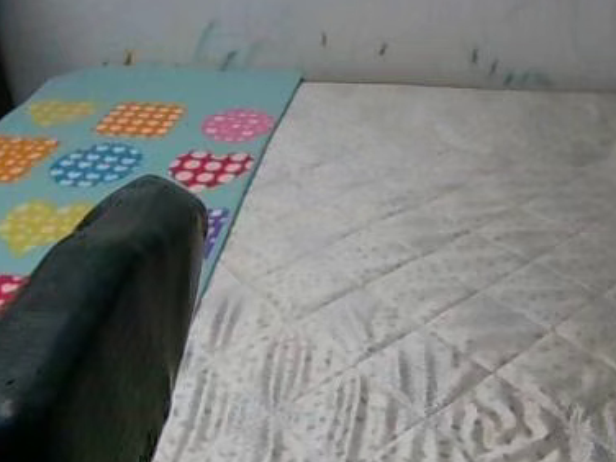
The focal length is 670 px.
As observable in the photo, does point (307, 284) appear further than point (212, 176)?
No

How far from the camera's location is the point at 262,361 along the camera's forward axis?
0.670m

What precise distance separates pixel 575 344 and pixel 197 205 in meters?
0.650

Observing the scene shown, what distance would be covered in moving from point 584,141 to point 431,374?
1.988 ft

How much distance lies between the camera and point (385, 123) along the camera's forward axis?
3.726 feet

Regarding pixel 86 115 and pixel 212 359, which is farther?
pixel 86 115

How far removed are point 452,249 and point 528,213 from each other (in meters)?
0.142

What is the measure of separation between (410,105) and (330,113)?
151 mm

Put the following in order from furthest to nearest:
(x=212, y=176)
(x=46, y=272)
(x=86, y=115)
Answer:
1. (x=86, y=115)
2. (x=212, y=176)
3. (x=46, y=272)

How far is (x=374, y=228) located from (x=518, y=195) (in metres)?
0.225

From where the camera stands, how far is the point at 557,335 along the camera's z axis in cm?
68.1

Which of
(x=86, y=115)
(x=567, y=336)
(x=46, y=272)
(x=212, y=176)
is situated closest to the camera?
(x=46, y=272)

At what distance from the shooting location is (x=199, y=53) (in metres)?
1.326

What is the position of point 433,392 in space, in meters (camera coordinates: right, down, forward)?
(0.117, 0.150, 0.626)

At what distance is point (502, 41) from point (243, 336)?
835 mm

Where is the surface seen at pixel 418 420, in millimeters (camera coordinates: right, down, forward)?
(99, 167, 599)

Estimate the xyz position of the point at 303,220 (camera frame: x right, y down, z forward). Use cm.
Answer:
(-0.4, -1.5, 88.5)

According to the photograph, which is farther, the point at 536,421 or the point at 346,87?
the point at 346,87

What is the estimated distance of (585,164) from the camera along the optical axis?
39.12 inches

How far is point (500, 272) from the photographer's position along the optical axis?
774mm

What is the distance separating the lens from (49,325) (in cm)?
6.5

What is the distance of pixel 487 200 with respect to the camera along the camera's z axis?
912 millimetres

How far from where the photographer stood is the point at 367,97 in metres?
1.228
